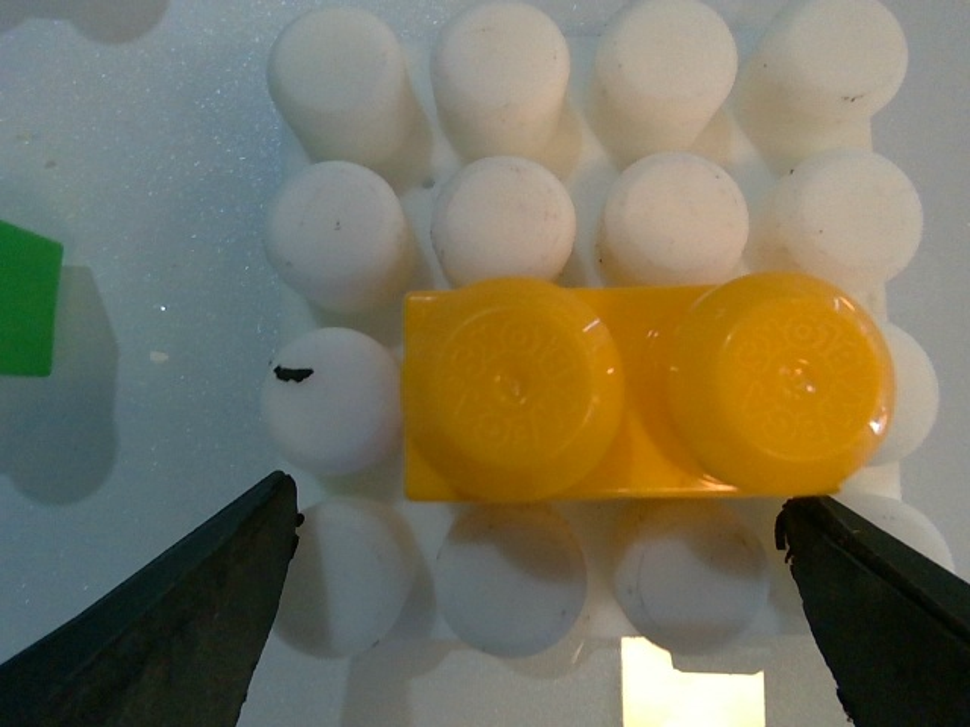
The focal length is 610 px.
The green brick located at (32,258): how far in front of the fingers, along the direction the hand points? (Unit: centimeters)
4.6 centimeters along the approach axis.
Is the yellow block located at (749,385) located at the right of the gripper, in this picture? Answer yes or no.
Yes
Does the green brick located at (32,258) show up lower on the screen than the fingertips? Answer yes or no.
No.
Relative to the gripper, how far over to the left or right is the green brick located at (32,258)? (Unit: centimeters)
That's 10.5 centimeters to the left.
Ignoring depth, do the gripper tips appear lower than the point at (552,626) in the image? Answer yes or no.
No.
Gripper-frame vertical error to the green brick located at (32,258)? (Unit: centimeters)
Go 2.6 centimeters up.
